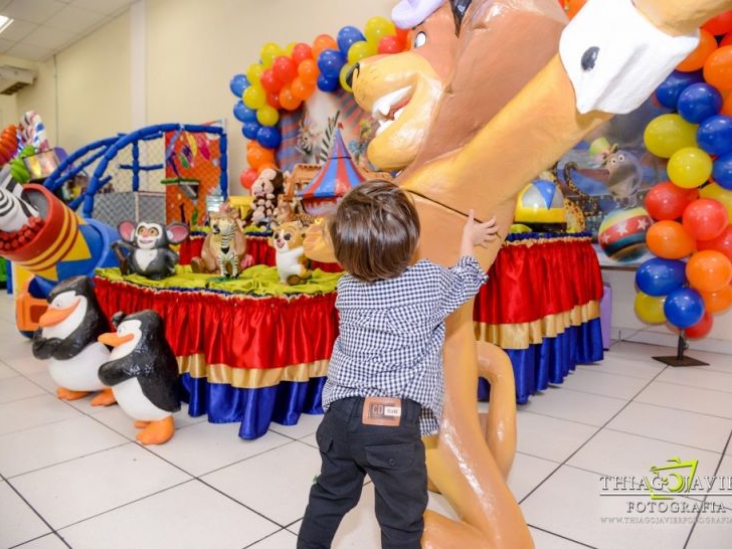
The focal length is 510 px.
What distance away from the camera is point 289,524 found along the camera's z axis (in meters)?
1.51

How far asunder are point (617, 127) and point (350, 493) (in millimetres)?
3520

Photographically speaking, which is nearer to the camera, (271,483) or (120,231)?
(271,483)

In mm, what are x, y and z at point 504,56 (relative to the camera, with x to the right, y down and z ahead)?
(328, -517, 1200)

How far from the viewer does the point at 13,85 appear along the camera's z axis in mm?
10909

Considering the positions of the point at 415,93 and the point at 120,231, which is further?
the point at 120,231

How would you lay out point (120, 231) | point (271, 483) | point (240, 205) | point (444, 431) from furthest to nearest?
1. point (240, 205)
2. point (120, 231)
3. point (271, 483)
4. point (444, 431)

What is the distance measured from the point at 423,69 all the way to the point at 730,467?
1.79 metres

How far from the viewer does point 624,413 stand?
2.39 metres

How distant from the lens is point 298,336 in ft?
7.32

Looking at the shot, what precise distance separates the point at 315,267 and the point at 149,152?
542 centimetres

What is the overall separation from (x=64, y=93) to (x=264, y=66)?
7267mm

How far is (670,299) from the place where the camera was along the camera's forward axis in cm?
315

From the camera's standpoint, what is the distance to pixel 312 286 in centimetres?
234

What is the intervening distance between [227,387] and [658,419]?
196 centimetres

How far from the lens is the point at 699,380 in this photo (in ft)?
9.51

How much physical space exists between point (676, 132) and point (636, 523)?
8.23 ft

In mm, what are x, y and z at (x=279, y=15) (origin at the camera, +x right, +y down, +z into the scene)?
(-968, -2884, 5679)

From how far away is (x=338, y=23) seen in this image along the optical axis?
5.13 metres

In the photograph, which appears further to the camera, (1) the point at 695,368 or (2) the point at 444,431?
(1) the point at 695,368

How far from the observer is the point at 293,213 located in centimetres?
294

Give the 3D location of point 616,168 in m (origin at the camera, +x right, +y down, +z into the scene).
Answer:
(1.84, -0.78, 3.69)

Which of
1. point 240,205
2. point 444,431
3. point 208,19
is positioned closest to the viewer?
point 444,431
